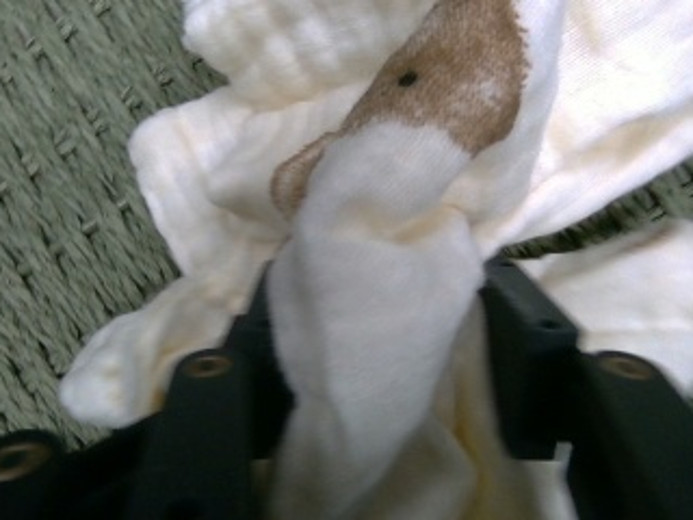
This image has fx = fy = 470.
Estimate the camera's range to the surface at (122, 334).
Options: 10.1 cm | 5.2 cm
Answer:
10.1 cm
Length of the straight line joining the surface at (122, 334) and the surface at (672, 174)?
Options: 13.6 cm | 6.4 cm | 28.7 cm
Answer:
13.6 cm
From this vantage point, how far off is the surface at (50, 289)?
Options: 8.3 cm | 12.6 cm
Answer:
12.6 cm
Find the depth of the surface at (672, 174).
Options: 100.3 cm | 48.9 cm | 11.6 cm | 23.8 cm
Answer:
11.6 cm
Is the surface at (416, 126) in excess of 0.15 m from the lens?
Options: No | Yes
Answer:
No
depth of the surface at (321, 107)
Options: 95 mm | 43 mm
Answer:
95 mm
